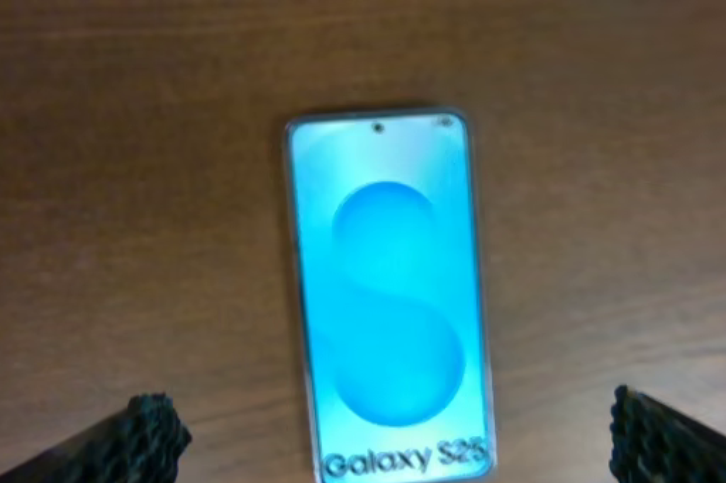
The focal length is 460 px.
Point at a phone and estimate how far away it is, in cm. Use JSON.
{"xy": [382, 193], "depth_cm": 17.7}
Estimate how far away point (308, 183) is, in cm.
17.5
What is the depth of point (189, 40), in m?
0.176
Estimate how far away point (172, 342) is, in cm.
17.9
